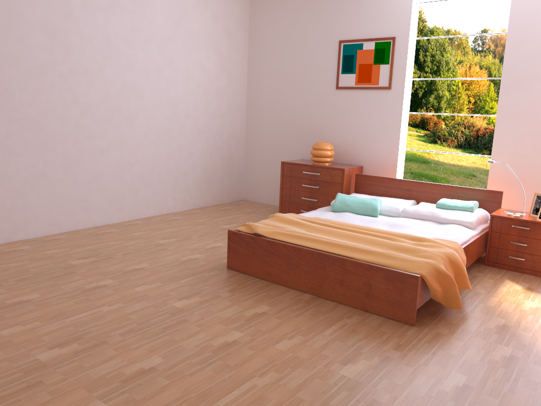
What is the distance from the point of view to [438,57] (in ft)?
21.1

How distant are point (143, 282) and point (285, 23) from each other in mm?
3699

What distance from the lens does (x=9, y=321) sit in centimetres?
249

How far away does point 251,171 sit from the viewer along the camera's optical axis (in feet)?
20.0

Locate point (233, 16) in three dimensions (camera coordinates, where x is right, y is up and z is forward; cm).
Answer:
(-44, 222, 560)

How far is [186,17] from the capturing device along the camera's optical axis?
5036 millimetres

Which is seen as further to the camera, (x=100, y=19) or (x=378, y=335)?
(x=100, y=19)

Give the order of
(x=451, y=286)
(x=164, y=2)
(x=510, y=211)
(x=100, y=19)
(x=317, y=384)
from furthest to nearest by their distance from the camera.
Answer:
(x=164, y=2) > (x=100, y=19) > (x=510, y=211) > (x=451, y=286) > (x=317, y=384)

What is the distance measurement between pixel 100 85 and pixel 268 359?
322 centimetres

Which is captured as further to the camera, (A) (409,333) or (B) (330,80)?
(B) (330,80)

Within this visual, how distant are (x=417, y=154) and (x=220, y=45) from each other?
10.5 ft

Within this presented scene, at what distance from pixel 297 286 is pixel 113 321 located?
1173 millimetres

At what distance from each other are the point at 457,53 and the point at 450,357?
5138 mm

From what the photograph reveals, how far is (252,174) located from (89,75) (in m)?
2.46

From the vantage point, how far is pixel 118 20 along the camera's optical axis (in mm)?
4400

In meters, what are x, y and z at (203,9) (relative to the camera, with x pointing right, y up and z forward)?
(-0.75, 2.15, 5.21)

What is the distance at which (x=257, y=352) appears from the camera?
2279mm

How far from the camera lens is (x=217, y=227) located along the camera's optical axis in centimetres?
469

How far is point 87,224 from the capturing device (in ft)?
14.6

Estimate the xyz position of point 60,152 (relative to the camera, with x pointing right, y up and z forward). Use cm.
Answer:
(-186, 45, 414)

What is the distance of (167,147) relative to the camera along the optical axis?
509cm

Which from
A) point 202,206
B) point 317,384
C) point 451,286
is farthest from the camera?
point 202,206

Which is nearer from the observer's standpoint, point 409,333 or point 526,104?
point 409,333
